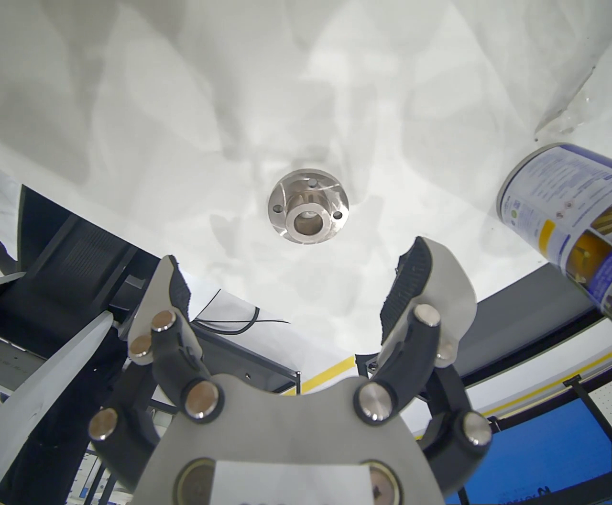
Q: How far away from the viewer does the surface at (x=284, y=280) sit? I need it in inches.
A: 8.3
Q: Checking: how far is the desk located at (x=191, y=95) from my camera right now? I need it in inches.
A: 5.0
Q: Given the surface at (x=89, y=330) and the surface at (x=518, y=334), return the one closer to the camera.
A: surface at (x=89, y=330)
Q: How far does the surface at (x=194, y=194) lie from the point of view of this shot? I need it in inches.
A: 6.4
Q: Report the depth value at the surface at (x=260, y=208). I need it in inches.
A: 6.6
